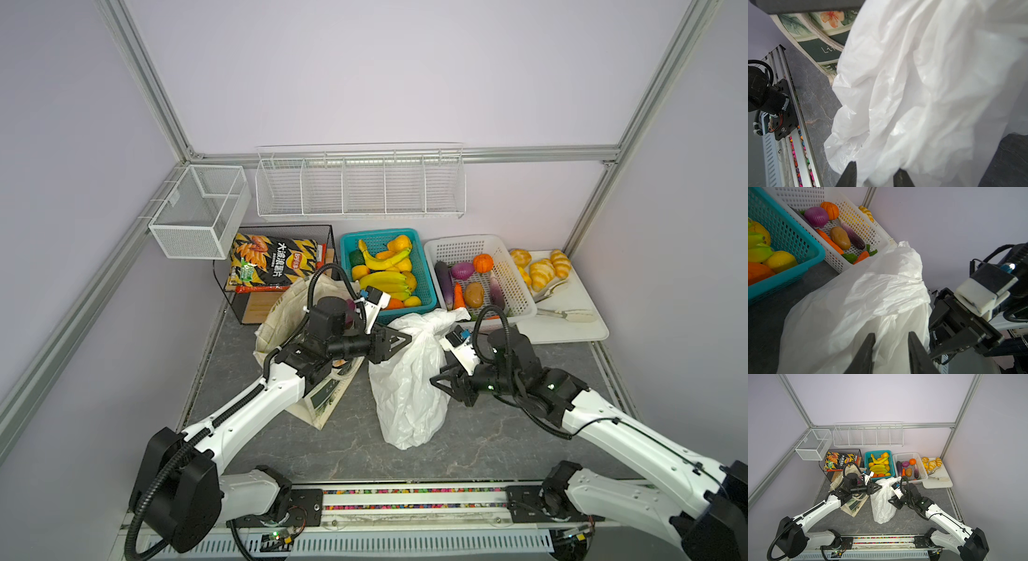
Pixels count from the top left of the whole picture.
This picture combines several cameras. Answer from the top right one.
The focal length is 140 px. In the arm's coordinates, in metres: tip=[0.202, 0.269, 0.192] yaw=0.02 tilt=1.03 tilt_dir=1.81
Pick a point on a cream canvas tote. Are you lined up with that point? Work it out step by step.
Cream canvas tote: pixel (819, 47)
Spot straight below the gripper: (909, 172)
Gap right in the picture ≈ -0.133 m
Gap up in the picture ≈ 0.205 m
Picture right, in the arm's axes = (cos(yaw), sin(yaw)) = (cos(0.02), sin(0.02)) = (1.000, 0.020)
Picture up, in the arm's axes = (-sin(yaw), cos(yaw)) = (-0.020, 1.000)
Move = gap right × picture right + gap up × picture up = -0.133 × (1.000, 0.020) + 0.205 × (-0.020, 1.000) = (-0.137, 0.202) m
Target = tip + move = (0.202, 0.269) + (-0.137, 0.202) = (0.065, 0.471) m
Distance to move = √((-0.137)² + 0.202²) = 0.244 m
Lined up (within 0.02 m)? 0.244 ≥ 0.02, so no
